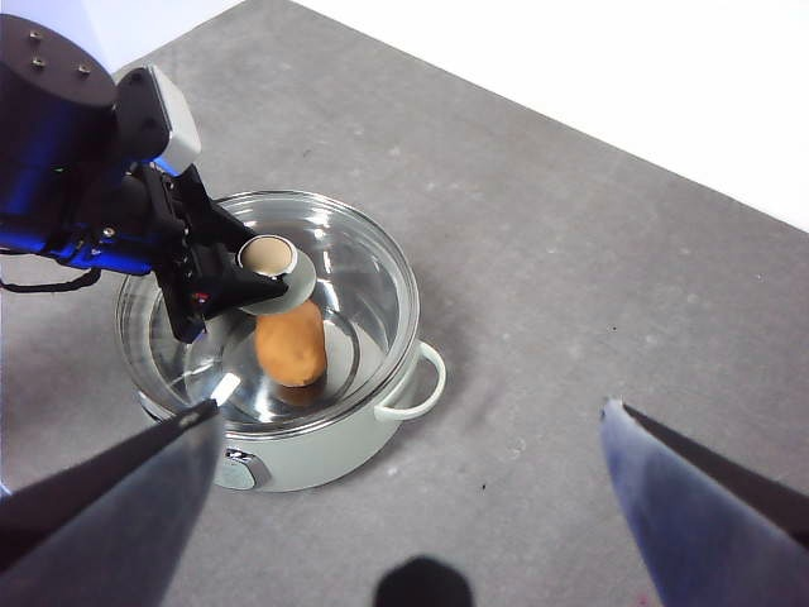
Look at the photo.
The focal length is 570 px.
Input: Compared with the jaws, is the orange-brown potato on the left or the right?
Output: Left
Input: To line the hand up with the pot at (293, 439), how far left or right, and how far up or down?
Output: 87 millimetres to the left; 170 millimetres down
Input: In the direction the gripper is pointing, how far off is the orange-brown potato?
Output: ~330 millimetres
Input: From the tips of the fingers, how far forward along the approach axis is the pot?
Output: ~234 millimetres
